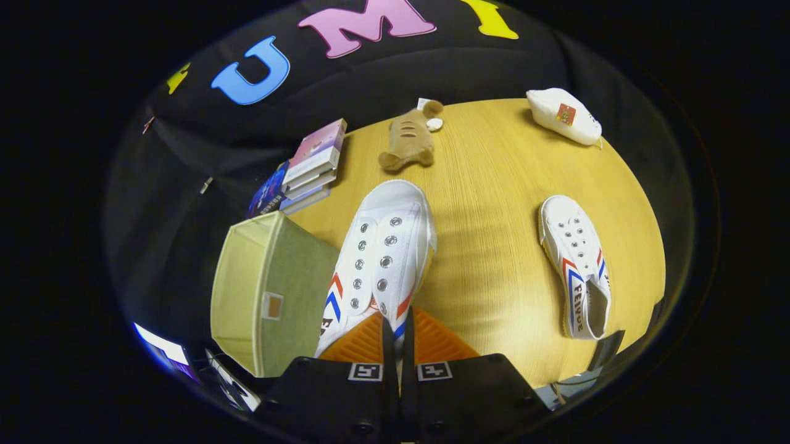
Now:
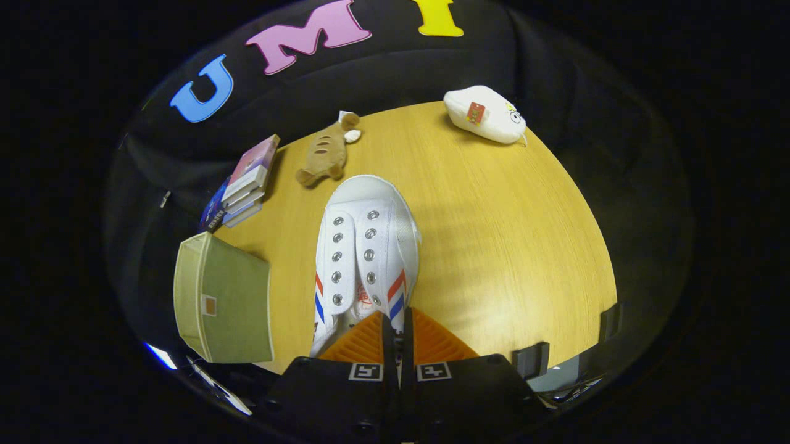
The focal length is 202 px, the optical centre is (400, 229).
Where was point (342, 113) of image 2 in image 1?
[422, 101]
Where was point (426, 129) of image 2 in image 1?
[511, 124]
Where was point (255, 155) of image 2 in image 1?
[322, 138]
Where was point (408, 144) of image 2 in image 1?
[497, 137]
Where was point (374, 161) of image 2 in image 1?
[464, 150]
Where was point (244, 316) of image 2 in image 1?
[313, 316]
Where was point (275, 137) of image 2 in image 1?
[342, 121]
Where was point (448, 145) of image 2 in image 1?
[535, 141]
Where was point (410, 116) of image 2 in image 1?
[488, 110]
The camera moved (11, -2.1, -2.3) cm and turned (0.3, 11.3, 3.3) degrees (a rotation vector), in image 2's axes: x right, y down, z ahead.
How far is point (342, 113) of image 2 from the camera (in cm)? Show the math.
In image 1: (422, 101)
Lens distortion: too large to triangulate
Depth by eye: about 45.2 cm
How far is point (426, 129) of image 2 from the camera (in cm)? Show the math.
In image 1: (511, 124)
Lens distortion: too large to triangulate
Depth by eye: about 46.2 cm
